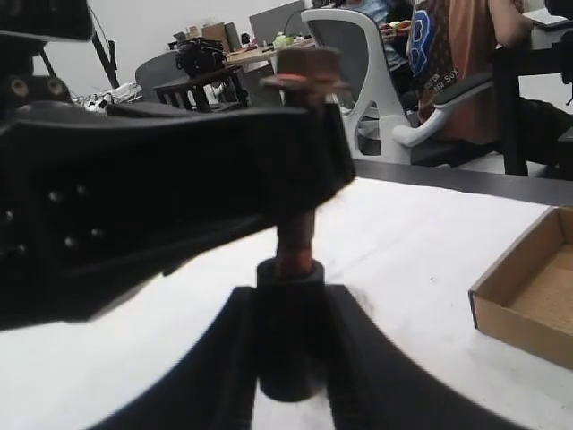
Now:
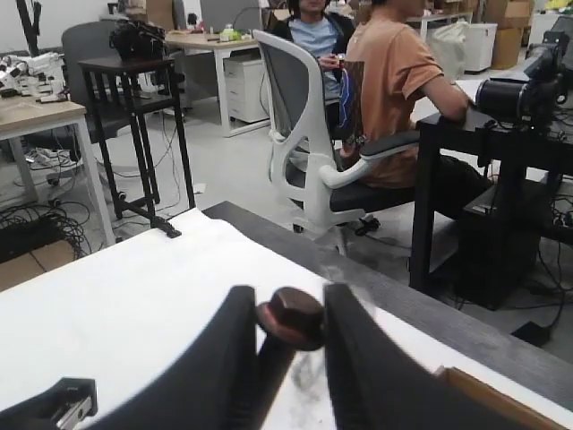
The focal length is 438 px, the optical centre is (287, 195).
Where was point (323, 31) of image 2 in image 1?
[372, 7]
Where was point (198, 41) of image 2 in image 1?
[254, 55]
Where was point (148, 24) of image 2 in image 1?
[207, 39]
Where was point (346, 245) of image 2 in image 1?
hidden
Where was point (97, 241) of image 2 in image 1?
hidden
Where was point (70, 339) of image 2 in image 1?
[189, 265]
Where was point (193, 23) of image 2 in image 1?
[247, 42]
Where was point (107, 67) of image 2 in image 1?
[179, 85]
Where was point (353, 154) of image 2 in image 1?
[424, 111]
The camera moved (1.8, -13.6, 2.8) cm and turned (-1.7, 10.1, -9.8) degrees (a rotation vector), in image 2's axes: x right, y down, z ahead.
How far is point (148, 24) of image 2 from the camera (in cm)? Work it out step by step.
Same point in image 1: (207, 39)
Lens distortion: small
With the camera's turn undone = (207, 39) rotated by (1.7, -10.1, 9.8) degrees = (154, -2)
Shift in y = -2 − 24 = -26 px
Pixels from centre = -2 − 195 = -197 px
Depth = (focal length × move down − pixels from centre × move ahead) / shift = (438 × (-13.6) − (-197) × 2.8) / (-26) = (-5956.8 − (-551.6)) / (-26) = -5405.2 / (-26) = 207.9 cm
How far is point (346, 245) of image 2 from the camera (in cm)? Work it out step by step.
Same point in image 1: hidden, so can't triangulate
Depth by eye ≈ 196.6 cm
